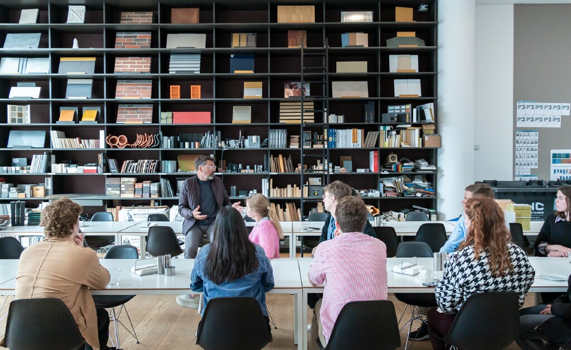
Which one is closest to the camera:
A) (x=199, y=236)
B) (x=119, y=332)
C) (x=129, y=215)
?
(x=119, y=332)

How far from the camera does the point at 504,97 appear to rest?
742 centimetres

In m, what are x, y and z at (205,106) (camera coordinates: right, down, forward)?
(-1.41, -1.20, 7.48)

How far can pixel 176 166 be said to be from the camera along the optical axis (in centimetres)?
722

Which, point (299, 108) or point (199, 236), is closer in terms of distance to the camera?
point (199, 236)

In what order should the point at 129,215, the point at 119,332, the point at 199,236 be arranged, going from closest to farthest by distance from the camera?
the point at 119,332
the point at 199,236
the point at 129,215

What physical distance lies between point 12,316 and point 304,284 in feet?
5.41

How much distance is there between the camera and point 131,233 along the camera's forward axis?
4914 mm

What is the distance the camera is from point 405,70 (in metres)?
6.98

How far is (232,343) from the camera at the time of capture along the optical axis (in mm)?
2305

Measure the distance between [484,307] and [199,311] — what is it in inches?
100

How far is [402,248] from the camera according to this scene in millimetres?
3688

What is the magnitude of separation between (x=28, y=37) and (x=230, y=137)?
3.72m

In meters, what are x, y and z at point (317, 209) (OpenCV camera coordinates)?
(0.53, 0.57, 7.03)

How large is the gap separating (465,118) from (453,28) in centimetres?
141

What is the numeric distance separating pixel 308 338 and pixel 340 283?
1.43 metres

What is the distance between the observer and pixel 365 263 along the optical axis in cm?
232

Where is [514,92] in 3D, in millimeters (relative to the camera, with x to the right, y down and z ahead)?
(4013, -1437, 7457)

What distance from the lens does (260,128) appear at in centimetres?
746

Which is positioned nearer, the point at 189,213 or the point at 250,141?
the point at 189,213

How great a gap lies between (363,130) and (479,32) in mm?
2693

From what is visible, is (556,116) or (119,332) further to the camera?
(556,116)

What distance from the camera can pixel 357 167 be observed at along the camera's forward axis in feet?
24.7
